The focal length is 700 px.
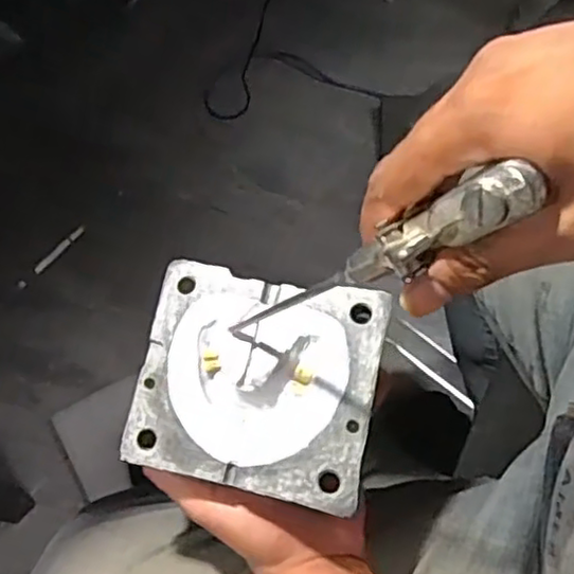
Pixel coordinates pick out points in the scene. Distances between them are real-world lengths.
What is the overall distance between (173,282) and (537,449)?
0.801 feet

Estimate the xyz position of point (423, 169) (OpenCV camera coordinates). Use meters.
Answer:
(0.047, -0.040, 0.243)

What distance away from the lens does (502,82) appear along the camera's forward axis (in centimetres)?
22.0

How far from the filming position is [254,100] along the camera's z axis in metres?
1.109

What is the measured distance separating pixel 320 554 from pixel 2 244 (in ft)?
2.498

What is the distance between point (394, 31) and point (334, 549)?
1.032m

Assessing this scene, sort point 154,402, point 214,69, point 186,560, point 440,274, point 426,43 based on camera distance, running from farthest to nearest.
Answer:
point 426,43
point 214,69
point 186,560
point 154,402
point 440,274

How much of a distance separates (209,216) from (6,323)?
33.5cm

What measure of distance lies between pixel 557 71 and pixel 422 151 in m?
0.047

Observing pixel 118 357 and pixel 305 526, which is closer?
pixel 305 526

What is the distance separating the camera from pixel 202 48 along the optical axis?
3.598 feet

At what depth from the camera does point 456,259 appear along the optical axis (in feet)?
0.810

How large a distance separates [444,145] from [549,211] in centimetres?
3.9

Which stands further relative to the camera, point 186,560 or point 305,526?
point 186,560

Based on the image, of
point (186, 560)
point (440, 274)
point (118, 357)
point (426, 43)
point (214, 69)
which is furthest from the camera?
point (426, 43)

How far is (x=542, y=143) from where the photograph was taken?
0.702 feet

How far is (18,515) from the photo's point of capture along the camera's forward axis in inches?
33.39

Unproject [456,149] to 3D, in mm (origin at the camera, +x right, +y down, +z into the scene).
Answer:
(55, -45, 231)

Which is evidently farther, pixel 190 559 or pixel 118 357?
pixel 118 357

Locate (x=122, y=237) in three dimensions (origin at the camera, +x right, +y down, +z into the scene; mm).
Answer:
(-247, -74, 1028)

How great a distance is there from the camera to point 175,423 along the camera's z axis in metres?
0.370

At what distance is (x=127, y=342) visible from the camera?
0.994m

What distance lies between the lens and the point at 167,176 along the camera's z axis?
1.062 metres
